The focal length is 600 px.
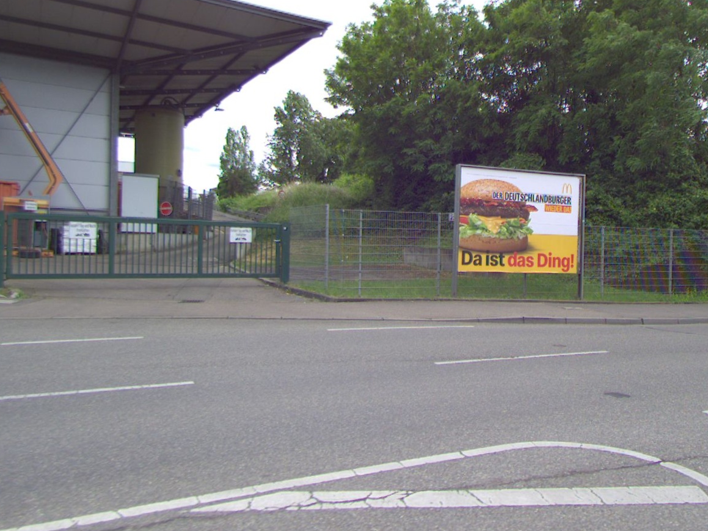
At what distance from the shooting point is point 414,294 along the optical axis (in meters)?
14.8

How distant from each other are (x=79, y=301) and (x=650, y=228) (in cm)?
1646

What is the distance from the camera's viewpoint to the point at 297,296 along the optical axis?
1461cm

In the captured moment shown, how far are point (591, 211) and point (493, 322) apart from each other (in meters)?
10.7

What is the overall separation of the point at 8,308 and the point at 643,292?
15707 millimetres

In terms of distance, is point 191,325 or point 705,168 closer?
point 191,325

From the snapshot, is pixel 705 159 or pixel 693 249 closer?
pixel 693 249

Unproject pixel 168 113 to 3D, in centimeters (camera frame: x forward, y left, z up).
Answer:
(3305, 980, 782)

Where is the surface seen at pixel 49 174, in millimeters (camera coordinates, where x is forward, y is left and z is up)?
(25163, 11984, 3491)

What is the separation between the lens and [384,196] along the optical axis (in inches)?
1194

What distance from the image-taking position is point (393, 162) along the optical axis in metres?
29.8

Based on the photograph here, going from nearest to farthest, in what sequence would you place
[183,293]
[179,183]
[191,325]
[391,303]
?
[191,325]
[391,303]
[183,293]
[179,183]

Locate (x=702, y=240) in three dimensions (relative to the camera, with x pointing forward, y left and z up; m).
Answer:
(17.64, -10.81, 0.73)

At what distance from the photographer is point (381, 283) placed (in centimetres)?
1669

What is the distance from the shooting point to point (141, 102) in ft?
107

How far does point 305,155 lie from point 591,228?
53.0 m

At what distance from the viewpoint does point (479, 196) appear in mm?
15177

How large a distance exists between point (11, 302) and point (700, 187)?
18.8m

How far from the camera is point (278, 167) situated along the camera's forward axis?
6833 cm

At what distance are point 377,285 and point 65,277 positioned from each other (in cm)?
822

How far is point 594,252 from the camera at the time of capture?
20.0m

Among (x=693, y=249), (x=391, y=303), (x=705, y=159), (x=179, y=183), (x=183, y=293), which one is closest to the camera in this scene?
(x=391, y=303)

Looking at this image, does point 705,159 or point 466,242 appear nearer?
point 466,242
